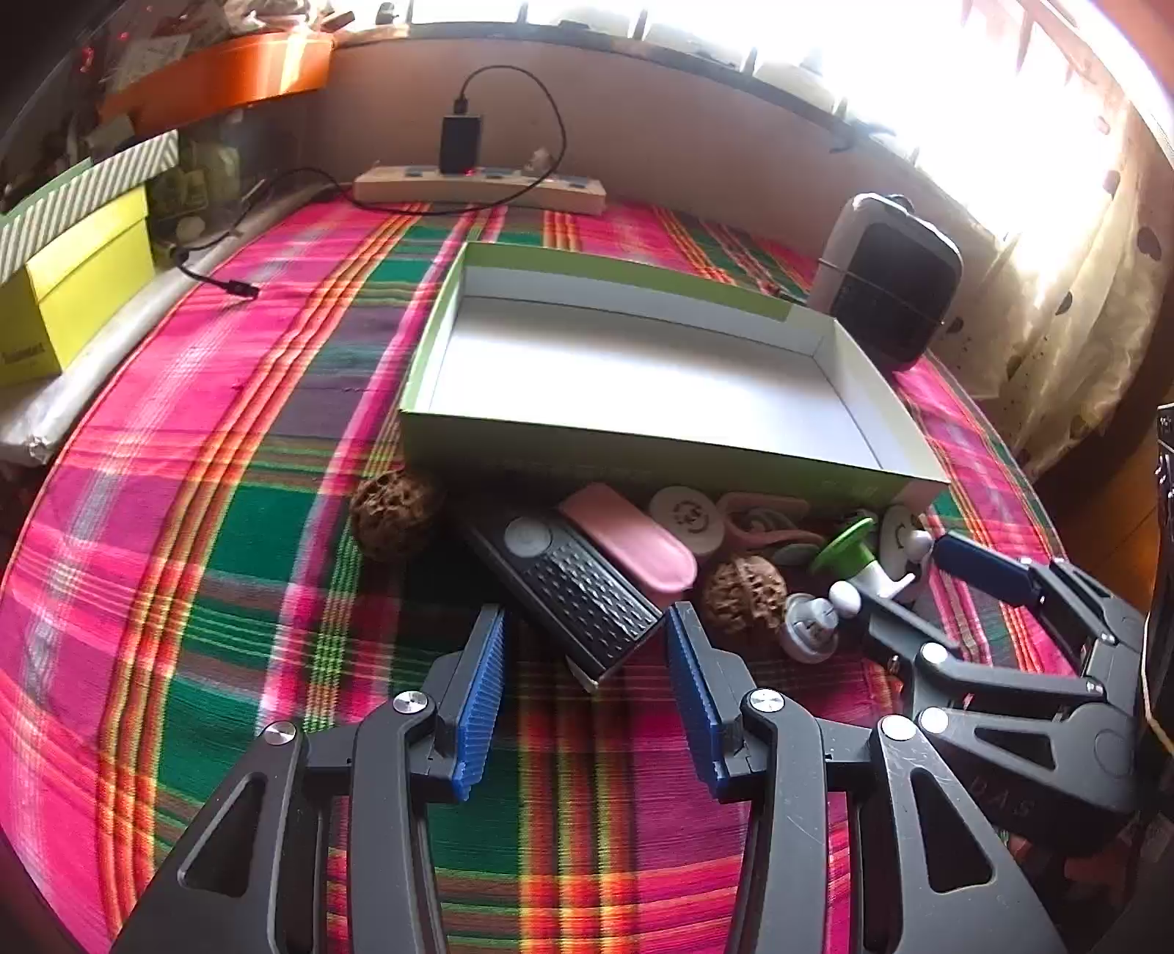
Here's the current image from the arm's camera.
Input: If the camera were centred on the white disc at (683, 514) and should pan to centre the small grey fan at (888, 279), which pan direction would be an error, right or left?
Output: left
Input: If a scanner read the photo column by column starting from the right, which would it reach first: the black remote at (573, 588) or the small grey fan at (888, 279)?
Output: the small grey fan
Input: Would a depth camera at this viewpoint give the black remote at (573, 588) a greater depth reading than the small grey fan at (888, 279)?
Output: no
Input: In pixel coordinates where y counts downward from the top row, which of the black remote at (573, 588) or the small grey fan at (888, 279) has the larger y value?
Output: the black remote
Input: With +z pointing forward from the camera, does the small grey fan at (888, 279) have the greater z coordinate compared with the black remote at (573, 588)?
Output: yes
